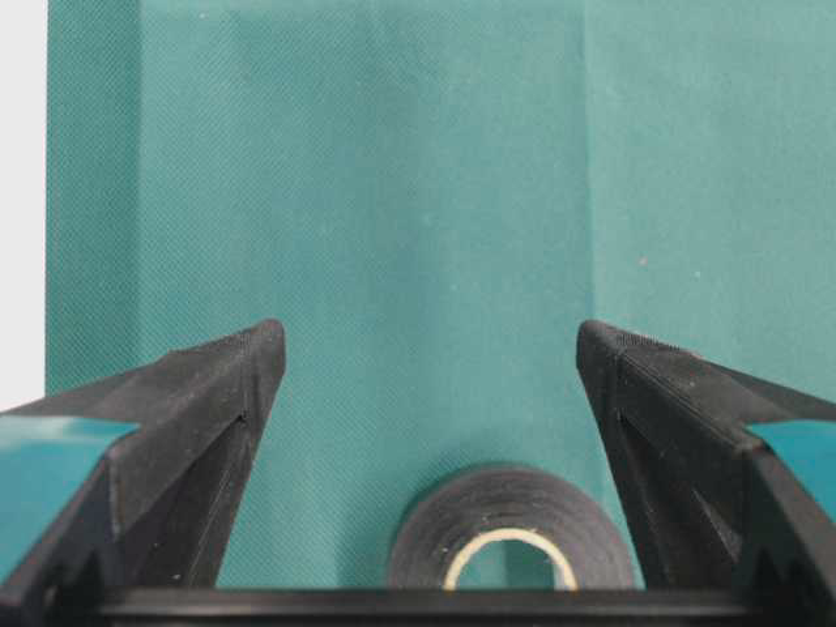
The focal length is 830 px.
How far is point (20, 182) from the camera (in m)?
0.249
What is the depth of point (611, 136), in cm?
25.8
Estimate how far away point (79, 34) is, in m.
0.255
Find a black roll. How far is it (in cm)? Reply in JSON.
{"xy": [489, 503], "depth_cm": 23.1}
